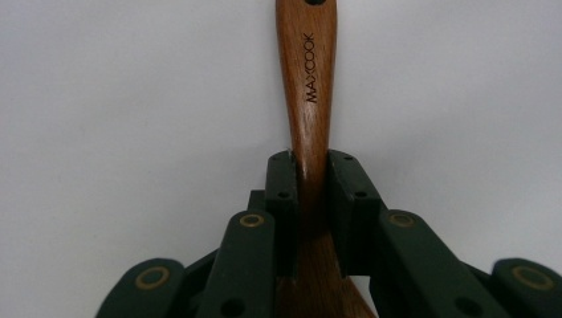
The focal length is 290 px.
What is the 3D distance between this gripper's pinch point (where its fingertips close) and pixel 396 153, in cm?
3.8

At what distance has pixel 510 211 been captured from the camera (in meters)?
0.115

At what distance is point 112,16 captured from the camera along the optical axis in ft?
0.381

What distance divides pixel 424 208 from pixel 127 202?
11.7 cm

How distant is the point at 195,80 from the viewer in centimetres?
11.5

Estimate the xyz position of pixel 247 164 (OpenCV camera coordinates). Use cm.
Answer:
(-1.3, 0.2, 11.3)

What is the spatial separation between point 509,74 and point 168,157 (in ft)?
0.472

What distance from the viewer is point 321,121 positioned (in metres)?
0.091

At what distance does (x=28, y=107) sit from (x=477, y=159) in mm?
180

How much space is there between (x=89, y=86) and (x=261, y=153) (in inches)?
2.89

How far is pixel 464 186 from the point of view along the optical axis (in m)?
0.115

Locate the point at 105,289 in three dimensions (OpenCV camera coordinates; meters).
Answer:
(-0.067, 0.049, 0.108)

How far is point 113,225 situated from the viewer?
110mm

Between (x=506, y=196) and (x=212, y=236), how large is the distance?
0.119 meters

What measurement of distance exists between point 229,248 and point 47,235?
92 millimetres

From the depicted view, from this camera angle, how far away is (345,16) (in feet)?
0.391

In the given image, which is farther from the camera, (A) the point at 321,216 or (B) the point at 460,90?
(B) the point at 460,90

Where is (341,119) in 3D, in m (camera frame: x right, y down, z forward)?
(0.024, -0.016, 0.116)

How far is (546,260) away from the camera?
0.376 feet

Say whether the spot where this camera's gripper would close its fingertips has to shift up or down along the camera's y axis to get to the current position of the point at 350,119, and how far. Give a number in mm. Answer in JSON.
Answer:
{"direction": "up", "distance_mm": 23}

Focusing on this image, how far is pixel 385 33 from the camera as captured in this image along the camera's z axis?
0.119 m

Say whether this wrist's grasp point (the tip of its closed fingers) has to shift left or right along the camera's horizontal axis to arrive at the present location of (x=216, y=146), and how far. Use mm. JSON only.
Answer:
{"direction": "left", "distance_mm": 35}

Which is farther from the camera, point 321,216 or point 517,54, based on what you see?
point 517,54

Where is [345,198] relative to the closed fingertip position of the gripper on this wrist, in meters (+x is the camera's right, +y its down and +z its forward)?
(0.007, 0.003, -0.037)
